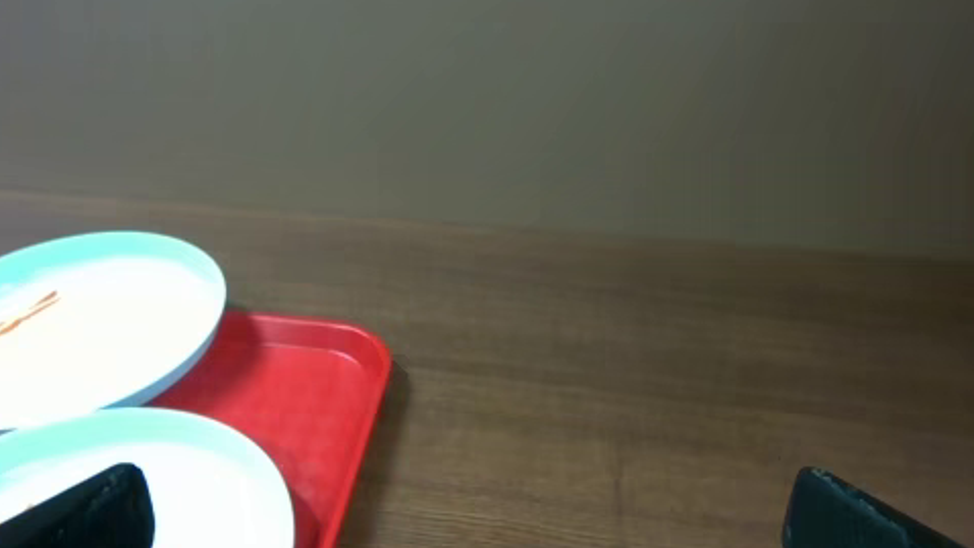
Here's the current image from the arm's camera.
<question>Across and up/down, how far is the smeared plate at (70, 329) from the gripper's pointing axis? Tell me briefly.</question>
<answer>Go 0.256 m left and 0.144 m down.</answer>
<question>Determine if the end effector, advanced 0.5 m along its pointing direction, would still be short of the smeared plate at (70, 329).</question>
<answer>no</answer>
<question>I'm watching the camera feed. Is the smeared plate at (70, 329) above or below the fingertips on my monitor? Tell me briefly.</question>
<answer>In the photo, the smeared plate at (70, 329) is above the fingertips.</answer>
